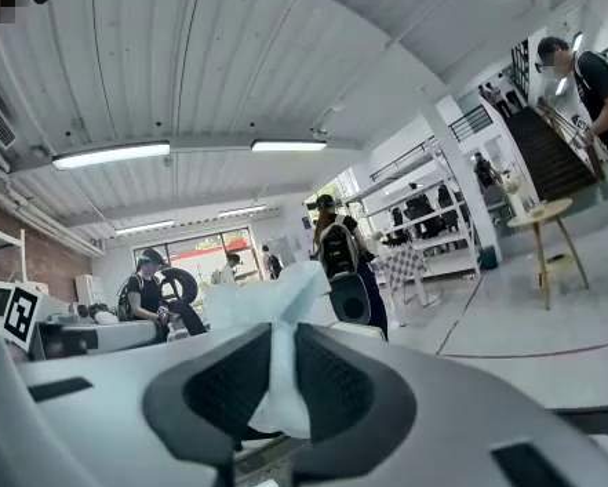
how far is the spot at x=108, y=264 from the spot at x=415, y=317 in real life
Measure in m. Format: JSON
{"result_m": 6.43}
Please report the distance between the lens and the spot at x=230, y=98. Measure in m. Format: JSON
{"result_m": 1.89}
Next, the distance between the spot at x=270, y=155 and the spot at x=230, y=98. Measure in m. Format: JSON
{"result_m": 1.48}
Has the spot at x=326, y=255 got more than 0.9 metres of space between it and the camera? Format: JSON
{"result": true}
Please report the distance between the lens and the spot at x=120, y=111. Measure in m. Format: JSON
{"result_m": 1.40}
